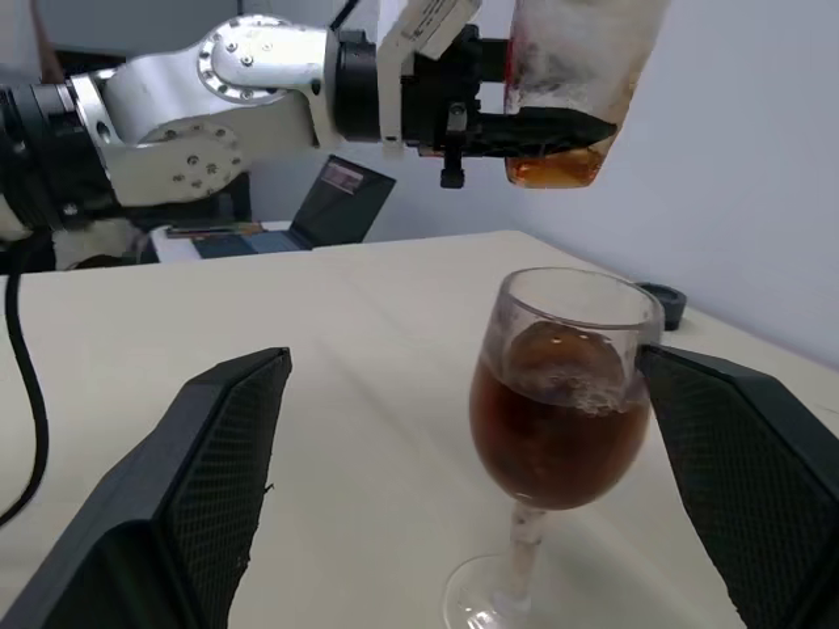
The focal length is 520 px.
Input: what length is the small amber residue at (x=557, y=167)
Output: 4.8 cm
